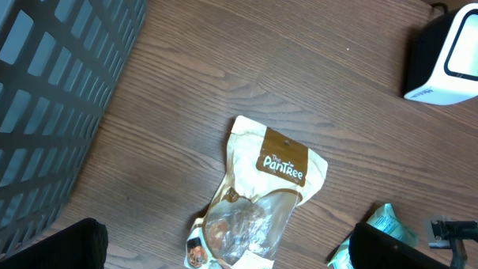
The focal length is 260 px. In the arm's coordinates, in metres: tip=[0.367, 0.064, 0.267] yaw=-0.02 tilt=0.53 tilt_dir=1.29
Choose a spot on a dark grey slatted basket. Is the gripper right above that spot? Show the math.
Dark grey slatted basket: pixel (52, 48)
Spot straight below the gripper: (196, 176)
Offset right in the picture ≈ -0.102 m
Offset up in the picture ≈ 0.097 m
Picture right, in the arm's axes = (cos(yaw), sin(yaw)) = (cos(-0.02), sin(-0.02)) = (1.000, -0.020)
Picture up, in the arm's axes = (-sin(yaw), cos(yaw)) = (0.020, 1.000)
Move = offset right × picture right + offset up × picture up = -0.102 × (1.000, -0.020) + 0.097 × (0.020, 1.000) = (-0.100, 0.099) m
Goal = tip + move = (0.367, 0.064) + (-0.100, 0.099) = (0.267, 0.163) m
Distance to move = √((-0.100)² + 0.099²) = 0.141 m
Lined up (within 0.02 m)? 0.141 ≥ 0.02, so no
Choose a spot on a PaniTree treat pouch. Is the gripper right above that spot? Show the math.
PaniTree treat pouch: pixel (276, 170)
Spot straight below the gripper: (196, 176)
Offset right in the picture ≈ 0.100 m
Offset up in the picture ≈ 0.012 m
Picture right, in the arm's axes = (cos(yaw), sin(yaw)) = (cos(-0.02), sin(-0.02)) = (1.000, -0.020)
Picture up, in the arm's axes = (-sin(yaw), cos(yaw)) = (0.020, 1.000)
Move = offset right × picture right + offset up × picture up = 0.100 × (1.000, -0.020) + 0.012 × (0.020, 1.000) = (0.100, 0.010) m
Goal = tip + move = (0.367, 0.064) + (0.100, 0.010) = (0.467, 0.074) m
Distance to move = √(0.100² + 0.010²) = 0.100 m
Lined up (within 0.02 m)? 0.100 ≥ 0.02, so no
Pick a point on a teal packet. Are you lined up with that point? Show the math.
Teal packet: pixel (384, 221)
Spot straight below the gripper: (196, 176)
Offset right in the picture ≈ 0.272 m
Offset up in the picture ≈ -0.063 m
Picture right, in the arm's axes = (cos(yaw), sin(yaw)) = (cos(-0.02), sin(-0.02)) = (1.000, -0.020)
Picture up, in the arm's axes = (-sin(yaw), cos(yaw)) = (0.020, 1.000)
Move = offset right × picture right + offset up × picture up = 0.272 × (1.000, -0.020) + (-0.063) × (0.020, 1.000) = (0.271, -0.068) m
Goal = tip + move = (0.367, 0.064) + (0.271, -0.068) = (0.638, -0.004) m
Distance to move = √(0.271² + (-0.068)²) = 0.279 m
Lined up (within 0.02 m)? 0.279 ≥ 0.02, so no
